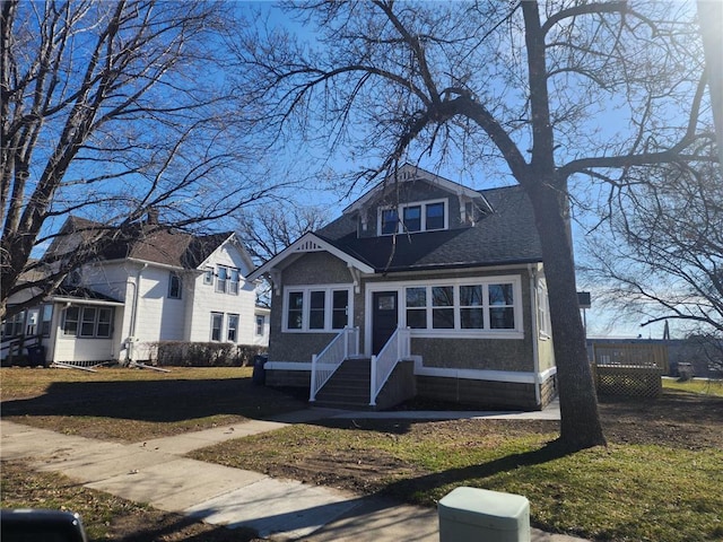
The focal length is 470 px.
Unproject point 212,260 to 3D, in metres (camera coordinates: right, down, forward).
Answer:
(-9.10, -0.66, 28.89)

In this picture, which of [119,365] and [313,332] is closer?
[313,332]

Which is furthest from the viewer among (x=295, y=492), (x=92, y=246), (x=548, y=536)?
(x=92, y=246)

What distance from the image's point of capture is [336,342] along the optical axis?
46.6 feet

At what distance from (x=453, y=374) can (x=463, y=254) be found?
3.58 metres

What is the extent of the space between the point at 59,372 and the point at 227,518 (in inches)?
764

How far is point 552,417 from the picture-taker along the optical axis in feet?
37.0

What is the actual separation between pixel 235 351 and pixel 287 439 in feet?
70.2

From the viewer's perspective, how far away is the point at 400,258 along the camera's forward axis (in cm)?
1540

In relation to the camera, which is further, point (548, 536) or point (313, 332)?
point (313, 332)

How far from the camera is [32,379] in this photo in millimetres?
16672

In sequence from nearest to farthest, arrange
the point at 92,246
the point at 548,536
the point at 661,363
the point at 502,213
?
the point at 548,536 → the point at 92,246 → the point at 502,213 → the point at 661,363

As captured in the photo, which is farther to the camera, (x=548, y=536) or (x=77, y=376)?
(x=77, y=376)

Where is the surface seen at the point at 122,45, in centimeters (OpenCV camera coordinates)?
(-331, -313, 654)

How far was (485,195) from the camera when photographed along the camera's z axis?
58.6ft

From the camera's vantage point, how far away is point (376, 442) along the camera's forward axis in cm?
809

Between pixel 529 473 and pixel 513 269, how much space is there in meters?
8.33

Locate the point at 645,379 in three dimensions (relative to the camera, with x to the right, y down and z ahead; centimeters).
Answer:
(954, 366, 1584)

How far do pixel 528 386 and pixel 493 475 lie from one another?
7708mm

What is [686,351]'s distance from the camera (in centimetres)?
4591

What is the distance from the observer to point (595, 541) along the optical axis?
13.2 ft

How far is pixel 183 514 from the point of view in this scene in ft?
15.1

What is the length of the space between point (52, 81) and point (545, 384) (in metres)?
13.4
